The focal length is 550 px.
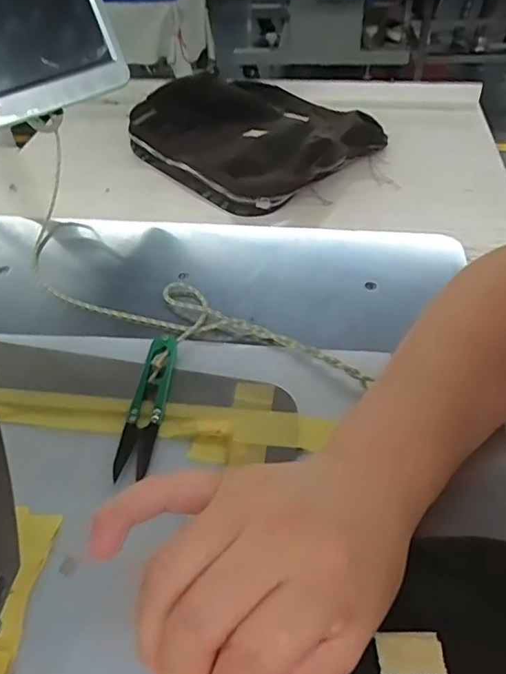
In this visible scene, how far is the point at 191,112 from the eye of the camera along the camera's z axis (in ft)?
2.077

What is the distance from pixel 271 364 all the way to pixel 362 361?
6.0 cm

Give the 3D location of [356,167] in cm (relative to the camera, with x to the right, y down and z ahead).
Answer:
(10.6, -17.4, 56.2)

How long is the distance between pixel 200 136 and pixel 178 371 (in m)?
0.364

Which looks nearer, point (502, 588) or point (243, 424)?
point (502, 588)

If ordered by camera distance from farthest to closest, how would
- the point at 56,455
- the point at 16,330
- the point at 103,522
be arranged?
the point at 16,330 > the point at 56,455 > the point at 103,522

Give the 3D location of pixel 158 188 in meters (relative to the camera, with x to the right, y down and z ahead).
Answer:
(-0.099, -0.156, 0.576)

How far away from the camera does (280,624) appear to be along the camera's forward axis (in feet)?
0.559

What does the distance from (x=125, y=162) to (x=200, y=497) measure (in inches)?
19.90

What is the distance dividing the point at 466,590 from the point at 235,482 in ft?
0.458

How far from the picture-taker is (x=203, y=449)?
33.0cm

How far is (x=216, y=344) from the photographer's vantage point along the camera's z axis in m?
0.387

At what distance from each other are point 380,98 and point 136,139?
31.8cm

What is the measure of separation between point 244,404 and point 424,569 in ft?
0.454

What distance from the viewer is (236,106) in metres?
0.636

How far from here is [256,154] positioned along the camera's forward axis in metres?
0.583

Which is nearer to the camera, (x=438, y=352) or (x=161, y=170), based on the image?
(x=438, y=352)

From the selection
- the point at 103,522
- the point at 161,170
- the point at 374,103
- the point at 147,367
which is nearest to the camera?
the point at 103,522

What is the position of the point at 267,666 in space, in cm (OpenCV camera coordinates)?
(0.4, 9.8, 16.7)

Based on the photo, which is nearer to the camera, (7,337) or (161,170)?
(7,337)

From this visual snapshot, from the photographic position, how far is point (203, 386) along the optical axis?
1.183ft

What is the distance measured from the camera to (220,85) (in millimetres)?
629

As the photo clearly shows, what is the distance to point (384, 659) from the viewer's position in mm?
246
